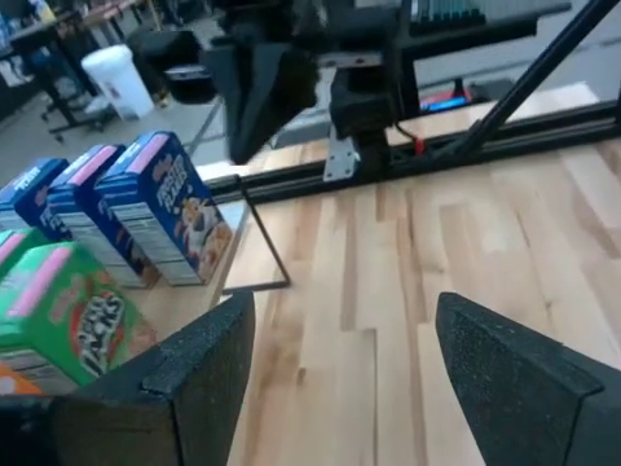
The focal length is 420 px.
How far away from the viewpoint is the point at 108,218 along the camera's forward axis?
36.1 cm

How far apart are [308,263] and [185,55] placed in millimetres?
337

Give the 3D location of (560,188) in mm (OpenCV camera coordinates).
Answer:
(328, -58, 547)

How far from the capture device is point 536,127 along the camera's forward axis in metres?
0.636

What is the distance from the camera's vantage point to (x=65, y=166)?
1.311 feet

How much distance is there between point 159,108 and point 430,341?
4.300 metres

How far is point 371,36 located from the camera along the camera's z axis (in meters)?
0.260

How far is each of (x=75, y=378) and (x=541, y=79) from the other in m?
0.602

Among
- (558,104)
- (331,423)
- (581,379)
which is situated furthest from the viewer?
(558,104)

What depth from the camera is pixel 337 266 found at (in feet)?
1.852

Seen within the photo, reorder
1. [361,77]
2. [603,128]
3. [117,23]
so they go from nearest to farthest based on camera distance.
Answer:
[361,77], [603,128], [117,23]

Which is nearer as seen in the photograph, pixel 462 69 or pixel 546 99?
pixel 546 99

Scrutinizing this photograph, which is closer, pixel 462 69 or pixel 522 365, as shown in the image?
pixel 522 365

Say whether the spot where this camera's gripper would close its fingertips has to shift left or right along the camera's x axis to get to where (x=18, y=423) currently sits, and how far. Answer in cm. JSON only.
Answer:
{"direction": "left", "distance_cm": 3.5}

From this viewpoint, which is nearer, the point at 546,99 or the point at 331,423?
the point at 331,423

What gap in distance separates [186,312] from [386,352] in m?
0.213

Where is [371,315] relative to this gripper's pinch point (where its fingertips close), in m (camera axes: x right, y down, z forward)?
(0.062, 0.076, 0.379)

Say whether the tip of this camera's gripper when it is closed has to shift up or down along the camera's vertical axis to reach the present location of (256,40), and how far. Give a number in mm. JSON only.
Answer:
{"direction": "up", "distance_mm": 151}

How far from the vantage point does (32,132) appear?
15.870 ft

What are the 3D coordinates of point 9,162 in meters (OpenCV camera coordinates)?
(-3.084, -0.722, 4.247)

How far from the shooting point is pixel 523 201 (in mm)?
549

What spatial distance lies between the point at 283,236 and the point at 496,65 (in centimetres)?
217.5

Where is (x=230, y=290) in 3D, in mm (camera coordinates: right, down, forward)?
(-113, 82, 592)

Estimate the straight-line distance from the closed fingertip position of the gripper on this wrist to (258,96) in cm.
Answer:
20.1

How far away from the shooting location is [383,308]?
19.28 inches

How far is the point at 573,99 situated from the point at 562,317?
434 mm

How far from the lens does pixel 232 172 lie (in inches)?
33.00
